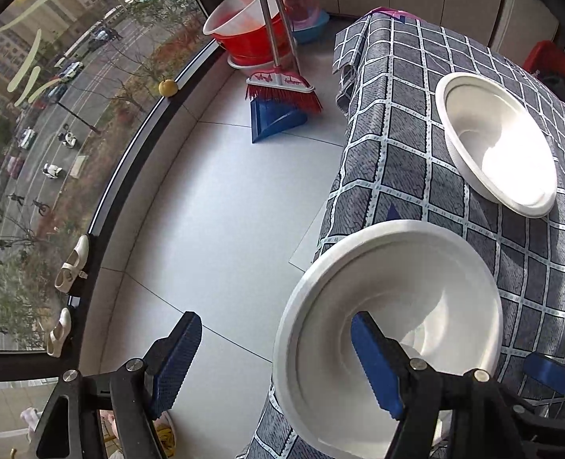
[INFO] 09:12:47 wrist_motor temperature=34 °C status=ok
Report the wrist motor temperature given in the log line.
34 °C
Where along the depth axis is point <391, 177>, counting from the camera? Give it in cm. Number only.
14.9
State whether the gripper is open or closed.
The gripper is open.
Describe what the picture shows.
A gripper is held above a table with a dark checked cloth and two white bowls, beside a tiled floor with cleaning tools and a window overlooking a street.
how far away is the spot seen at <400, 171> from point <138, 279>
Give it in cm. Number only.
93.9
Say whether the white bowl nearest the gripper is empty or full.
The bowl nearest the gripper is empty.
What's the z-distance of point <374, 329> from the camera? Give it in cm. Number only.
9.1
